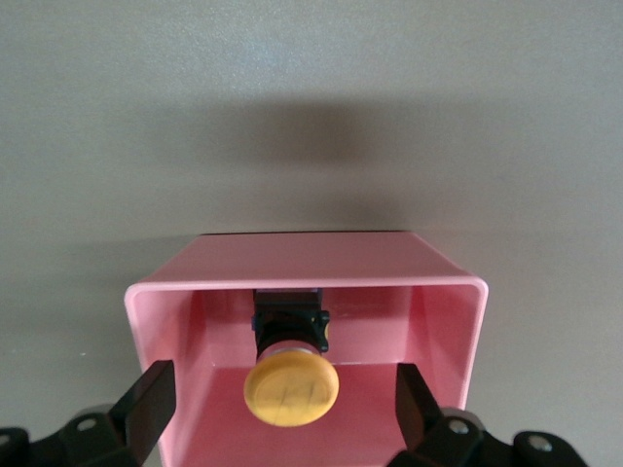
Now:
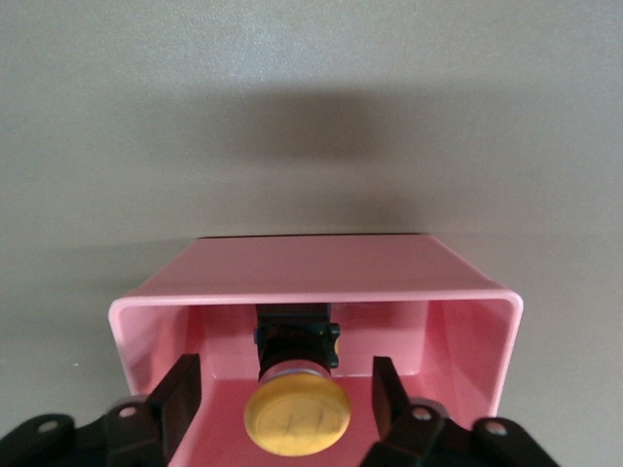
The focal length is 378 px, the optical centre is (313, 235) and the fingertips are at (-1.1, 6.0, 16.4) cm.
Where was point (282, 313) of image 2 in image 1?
[277, 302]
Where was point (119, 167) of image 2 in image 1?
[128, 170]
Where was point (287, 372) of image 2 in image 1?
[282, 350]
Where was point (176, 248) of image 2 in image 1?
[179, 244]
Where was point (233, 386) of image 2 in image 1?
[231, 373]
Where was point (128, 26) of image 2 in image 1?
[140, 43]
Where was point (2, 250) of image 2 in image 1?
[17, 245]
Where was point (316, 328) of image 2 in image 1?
[308, 315]
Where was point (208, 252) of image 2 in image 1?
[211, 246]
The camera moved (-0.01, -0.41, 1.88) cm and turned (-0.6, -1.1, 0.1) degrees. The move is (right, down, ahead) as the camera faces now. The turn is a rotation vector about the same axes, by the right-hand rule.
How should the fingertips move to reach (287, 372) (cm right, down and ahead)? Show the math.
Same point in image 1: (282, 350)
Lens distortion: small
Corrected for the turn = (282, 350) rotated by (0.6, 1.1, -0.1) degrees = (290, 346)
Disparity in y = 346 - 372 = -26 px
Pixels from centre = 346 - 235 = 111 px
Depth = (focal length * move down - pixels from centre * move ahead) / disparity = (378 * (-0.41) - 111 * 1.88) / (-26) = (-154.98 - 208.68) / (-26) = -363.66 / (-26) = 14.0 cm
Right of the camera = (x - centre x) * depth / focal length = (287 - 313) * 14.0 / 378 = -1.0 cm
Down from the camera = (y - centre y) * depth / focal length = (372 - 235) * 14.0 / 378 = 5.1 cm
Offset = (right, down, depth) - fingertips = (-1.0, 5.1, 14.0) - (-1.1, 6.0, 16.4) = (0.1, -0.9, -2.4) cm
Between the fingers? maybe
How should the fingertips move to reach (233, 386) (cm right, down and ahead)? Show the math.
Same point in image 1: (231, 373)
Lens distortion: small
Corrected for the turn = (231, 373) rotated by (0.6, 1.1, -0.1) degrees = (239, 368)
Disparity in y = 368 - 386 = -18 px
Pixels from centre = 368 - 235 = 133 px
Depth = (focal length * move down - pixels from centre * move ahead) / disparity = (378 * (-0.41) - 133 * 1.88) / (-18) = (-154.98 - 250.04) / (-18) = -405.02 / (-18) = 22.5 cm
Right of the camera = (x - centre x) * depth / focal length = (233 - 313) * 22.5 / 378 = -4.8 cm
Down from the camera = (y - centre y) * depth / focal length = (386 - 235) * 22.5 / 378 = 9.0 cm
Offset = (right, down, depth) - fingertips = (-4.8, 9.0, 22.5) - (-1.1, 6.0, 16.4) = (-3.7, 3.0, 6.1) cm
Between the fingers? no
